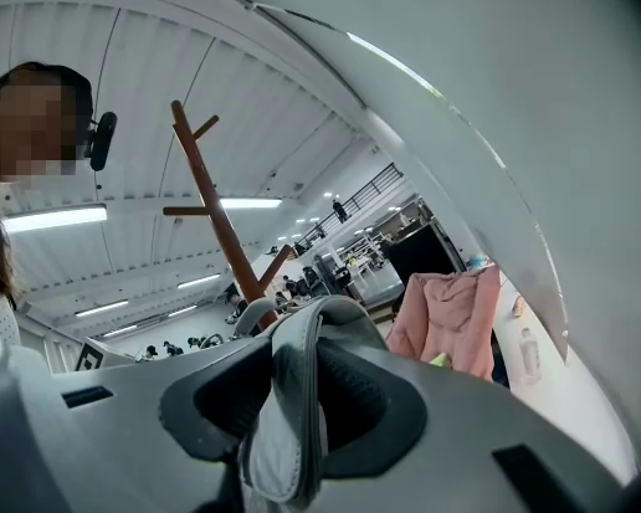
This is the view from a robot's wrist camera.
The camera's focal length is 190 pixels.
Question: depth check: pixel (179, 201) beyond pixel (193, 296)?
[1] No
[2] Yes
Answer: 1

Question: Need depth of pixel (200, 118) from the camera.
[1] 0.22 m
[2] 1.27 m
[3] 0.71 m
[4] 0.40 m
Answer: 2

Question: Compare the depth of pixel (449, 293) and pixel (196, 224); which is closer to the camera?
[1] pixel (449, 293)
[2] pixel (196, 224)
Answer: 1

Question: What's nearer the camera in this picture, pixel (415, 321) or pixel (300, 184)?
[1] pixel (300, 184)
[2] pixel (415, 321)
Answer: 2

